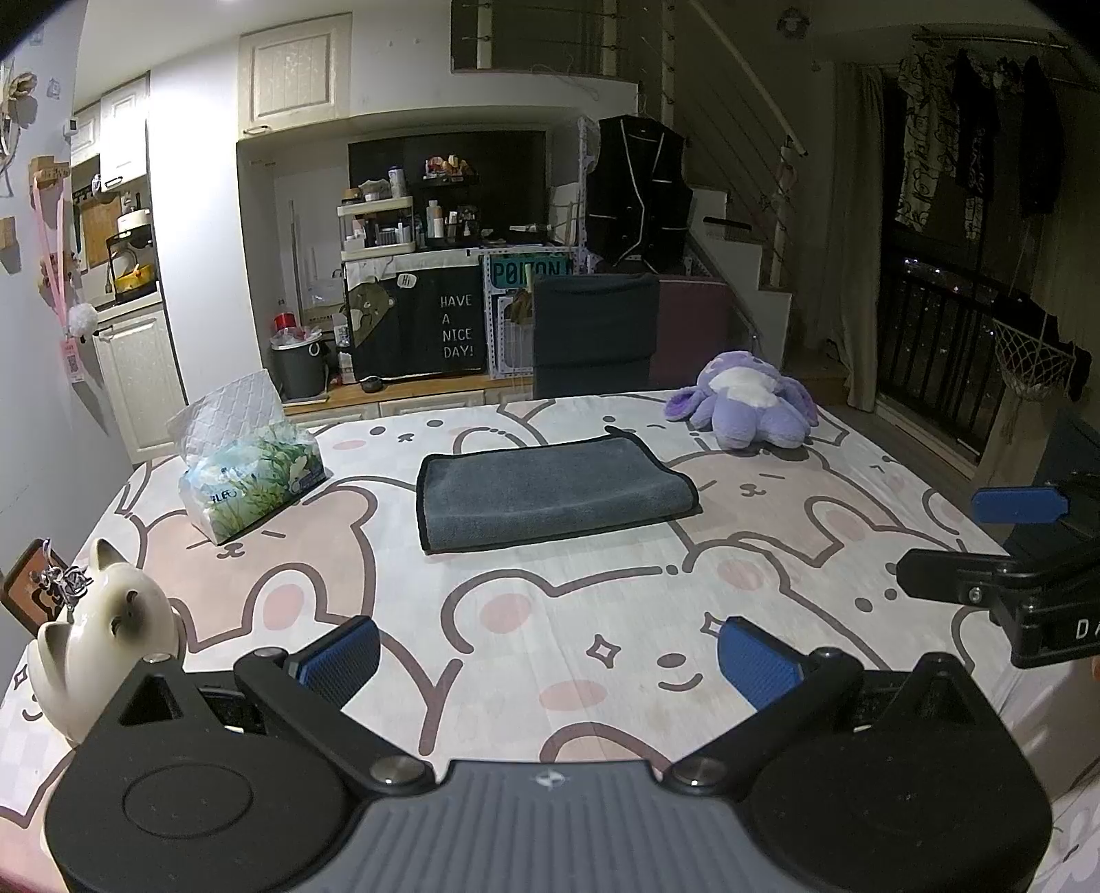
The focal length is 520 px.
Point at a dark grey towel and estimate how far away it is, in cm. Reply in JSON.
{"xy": [533, 494], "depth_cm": 57.3}
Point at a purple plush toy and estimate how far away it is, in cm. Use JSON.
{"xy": [742, 398], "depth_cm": 68.6}
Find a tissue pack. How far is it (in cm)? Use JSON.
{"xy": [249, 463], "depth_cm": 51.6}
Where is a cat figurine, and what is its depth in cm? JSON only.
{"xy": [124, 618], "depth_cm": 29.8}
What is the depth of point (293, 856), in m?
0.04
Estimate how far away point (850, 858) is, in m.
0.04
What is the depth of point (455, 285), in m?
2.08
